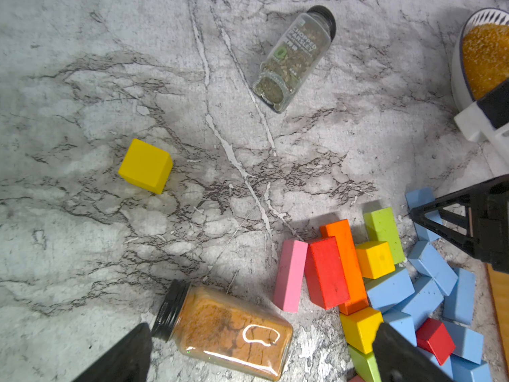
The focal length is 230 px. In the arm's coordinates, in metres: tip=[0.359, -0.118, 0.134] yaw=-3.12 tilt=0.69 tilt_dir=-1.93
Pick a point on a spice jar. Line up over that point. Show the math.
Spice jar: pixel (221, 330)
Spot straight below the gripper: (224, 291)
Error right in the picture ~ -0.003 m
Error up in the picture ~ -0.023 m
Picture right, in the arm's axes = (cos(yaw), sin(yaw)) = (cos(-3.12), sin(-3.12)) = (-1.000, -0.022)
Picture up, in the arm's axes = (-sin(yaw), cos(yaw)) = (0.022, -1.000)
Move = error right * picture right + error up * picture up = -0.003 * (-1.000, -0.022) + (-0.023) * (0.022, -1.000) = (0.002, 0.023) m
Goal = tip + move = (0.359, -0.118) + (0.002, 0.023) = (0.361, -0.095) m
Distance to move = sqrt(0.002**2 + 0.023**2) = 0.023 m
Lined up before the move (within 0.02 m)? 0.023 >= 0.02, so no
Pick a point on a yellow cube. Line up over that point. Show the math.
Yellow cube: pixel (147, 163)
Spot straight below the gripper: (224, 291)
Error right in the picture ~ -0.064 m
Error up in the picture ~ 0.094 m
Picture right, in the arm's axes = (cos(yaw), sin(yaw)) = (cos(-3.12), sin(-3.12)) = (-1.000, -0.022)
Picture up, in the arm's axes = (-sin(yaw), cos(yaw)) = (0.022, -1.000)
Move = error right * picture right + error up * picture up = -0.064 * (-1.000, -0.022) + 0.094 * (0.022, -1.000) = (0.066, -0.093) m
Goal = tip + move = (0.359, -0.118) + (0.066, -0.093) = (0.425, -0.211) m
Distance to move = sqrt(0.066**2 + (-0.093)**2) = 0.114 m
Lined up before the move (within 0.02 m)? 0.114 >= 0.02, so no
